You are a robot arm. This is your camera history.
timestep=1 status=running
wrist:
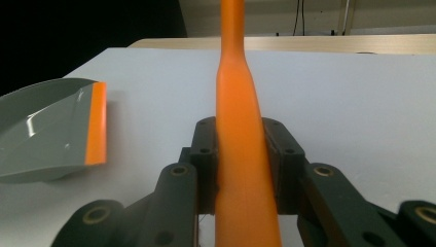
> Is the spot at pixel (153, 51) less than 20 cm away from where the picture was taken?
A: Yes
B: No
B
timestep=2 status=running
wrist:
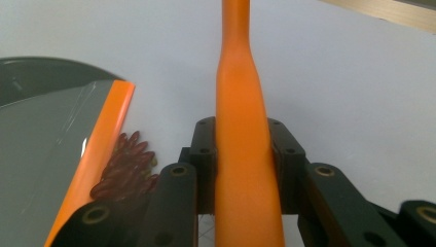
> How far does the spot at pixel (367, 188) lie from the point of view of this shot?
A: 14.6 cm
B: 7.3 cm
A
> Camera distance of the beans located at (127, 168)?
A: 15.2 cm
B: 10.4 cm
A
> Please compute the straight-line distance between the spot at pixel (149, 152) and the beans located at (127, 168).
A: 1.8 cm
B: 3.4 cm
A
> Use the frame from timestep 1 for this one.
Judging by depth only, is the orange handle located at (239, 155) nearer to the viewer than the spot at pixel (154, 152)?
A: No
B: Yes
B
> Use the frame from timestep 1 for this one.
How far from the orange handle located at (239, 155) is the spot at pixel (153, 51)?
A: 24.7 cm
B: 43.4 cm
B
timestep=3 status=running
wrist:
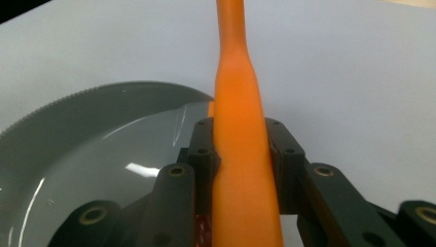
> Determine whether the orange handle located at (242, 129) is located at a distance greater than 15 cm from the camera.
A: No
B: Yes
A
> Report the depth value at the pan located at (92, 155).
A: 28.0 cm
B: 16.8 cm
B
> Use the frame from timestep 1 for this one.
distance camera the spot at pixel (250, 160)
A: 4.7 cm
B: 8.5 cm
B
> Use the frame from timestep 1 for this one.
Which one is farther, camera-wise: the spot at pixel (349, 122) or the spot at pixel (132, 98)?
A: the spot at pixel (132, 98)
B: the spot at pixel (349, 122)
A
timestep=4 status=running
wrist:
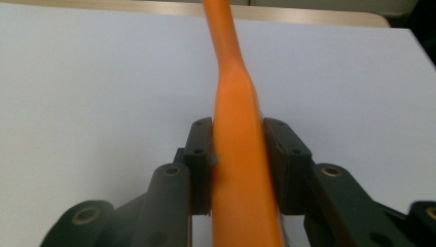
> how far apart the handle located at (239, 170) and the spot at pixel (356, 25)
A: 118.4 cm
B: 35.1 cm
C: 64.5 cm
B
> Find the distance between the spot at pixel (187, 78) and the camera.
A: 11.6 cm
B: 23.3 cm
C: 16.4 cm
B
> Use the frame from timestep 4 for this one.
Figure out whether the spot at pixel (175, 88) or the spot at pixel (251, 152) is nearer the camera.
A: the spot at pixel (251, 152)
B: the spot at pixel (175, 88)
A
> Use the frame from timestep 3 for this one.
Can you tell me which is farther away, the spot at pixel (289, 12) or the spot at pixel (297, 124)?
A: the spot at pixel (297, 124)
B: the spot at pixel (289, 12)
B
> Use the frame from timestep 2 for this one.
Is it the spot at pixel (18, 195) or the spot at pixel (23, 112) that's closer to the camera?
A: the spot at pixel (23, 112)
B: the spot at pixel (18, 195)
B
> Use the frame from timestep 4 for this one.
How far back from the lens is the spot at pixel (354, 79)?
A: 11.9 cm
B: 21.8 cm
B
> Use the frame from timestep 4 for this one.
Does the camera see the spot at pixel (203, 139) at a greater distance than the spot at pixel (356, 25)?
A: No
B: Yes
A
